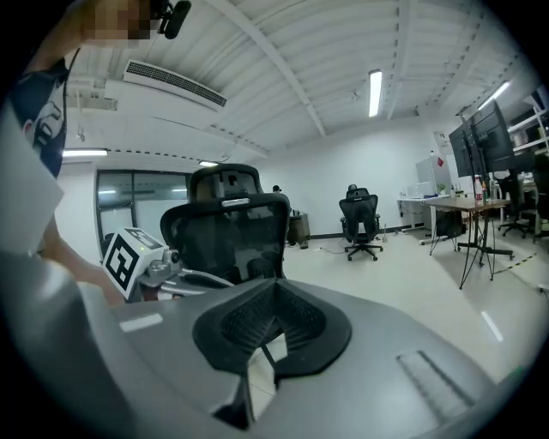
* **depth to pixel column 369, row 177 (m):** 2.60
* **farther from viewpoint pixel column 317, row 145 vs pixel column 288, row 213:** pixel column 317, row 145
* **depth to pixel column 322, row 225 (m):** 3.33
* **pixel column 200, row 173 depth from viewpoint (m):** 0.42
